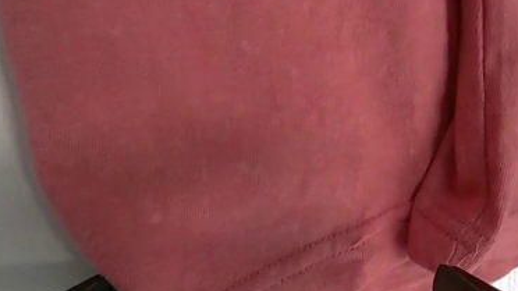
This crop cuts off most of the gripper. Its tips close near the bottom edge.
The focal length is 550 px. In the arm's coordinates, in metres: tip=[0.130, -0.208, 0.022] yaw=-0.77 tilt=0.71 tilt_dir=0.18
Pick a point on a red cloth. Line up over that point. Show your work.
Red cloth: at (295, 81)
Where the gripper would land: (241, 268)
Offset right in the picture ≈ 0.019 m
Offset up in the picture ≈ 0.053 m
Picture right, in the arm's axes = (cos(yaw), sin(yaw)) = (cos(-0.77), sin(-0.77)) = (0.718, -0.696)
Picture up, in the arm's axes = (-sin(yaw), cos(yaw)) = (0.696, 0.718)
Move = offset right × picture right + offset up × picture up = 0.019 × (0.718, -0.696) + 0.053 × (0.696, 0.718) = (0.051, 0.025) m
Goal = tip + move = (0.130, -0.208) + (0.051, 0.025) = (0.181, -0.183) m
Distance to move = √(0.051² + 0.025²) = 0.057 m
Lined up before the move (within 0.02 m)? 0.057 ≥ 0.02, so no
